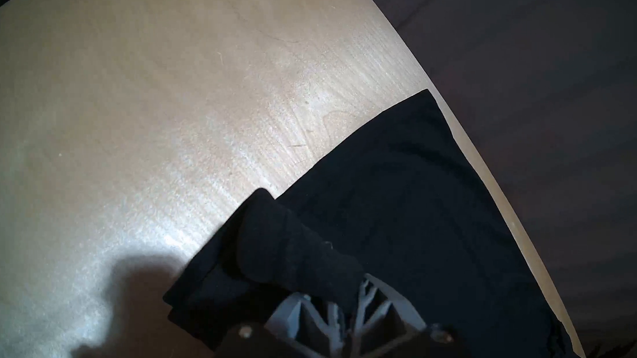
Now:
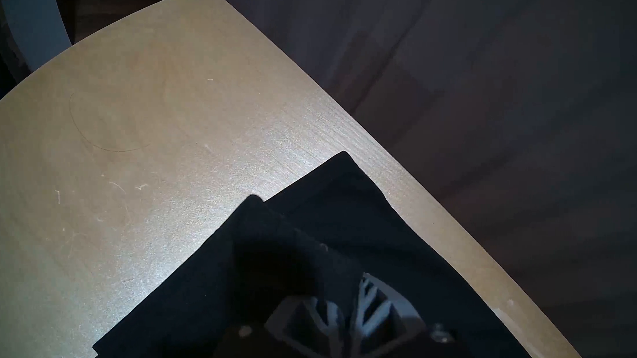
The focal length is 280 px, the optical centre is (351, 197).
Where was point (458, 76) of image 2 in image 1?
[446, 64]
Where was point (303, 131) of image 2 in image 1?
[395, 66]
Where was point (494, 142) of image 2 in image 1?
[465, 126]
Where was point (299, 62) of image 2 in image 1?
hidden
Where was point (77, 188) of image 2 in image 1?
[240, 56]
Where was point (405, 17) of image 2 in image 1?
[411, 4]
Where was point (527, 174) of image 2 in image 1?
[488, 156]
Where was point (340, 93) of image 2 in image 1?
hidden
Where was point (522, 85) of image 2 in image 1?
[498, 80]
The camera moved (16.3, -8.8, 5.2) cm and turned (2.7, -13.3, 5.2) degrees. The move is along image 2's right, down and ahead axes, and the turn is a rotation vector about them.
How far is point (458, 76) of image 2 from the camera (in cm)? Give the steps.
Match in image 1: (446, 64)
Lens distortion: small
With the camera's turn undone = (446, 64) rotated by (-2.7, 13.3, -5.2) degrees = (509, 55)
Disparity in x = 509 - 458 = 51 px
Pixels from centre = 509 - 351 = 158 px
Depth = (focal length · move right - pixels from centre · move ahead) / disparity = (280 · 16.3 - 158 · 5.2) / 51 = (4564 - 821.6) / 51 = 3742.4 / 51 = 73.4 cm
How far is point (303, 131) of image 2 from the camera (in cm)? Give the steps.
Match in image 1: (395, 66)
Lens distortion: small
With the camera's turn undone = (395, 66) rotated by (-2.7, 13.3, -5.2) degrees = (451, 68)
Disparity in x = 451 - 303 = 148 px
Pixels from centre = 451 - 351 = 100 px
Depth = (focal length · move right - pixels from centre · move ahead) / disparity = (280 · 16.3 - 100 · 5.2) / 148 = (4564 - 520) / 148 = 4044 / 148 = 27.3 cm
